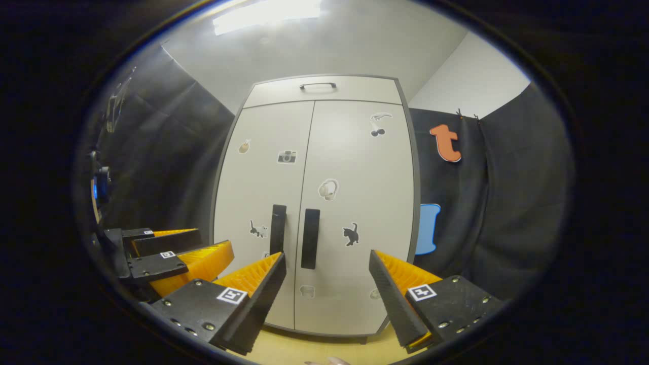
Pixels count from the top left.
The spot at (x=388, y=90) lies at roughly 38.7 cm from the camera.
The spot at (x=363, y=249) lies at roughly 31.0 cm from the camera.
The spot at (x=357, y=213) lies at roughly 32.7 cm from the camera.
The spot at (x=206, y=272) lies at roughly 9.2 cm from the camera.
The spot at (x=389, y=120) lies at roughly 36.2 cm from the camera.
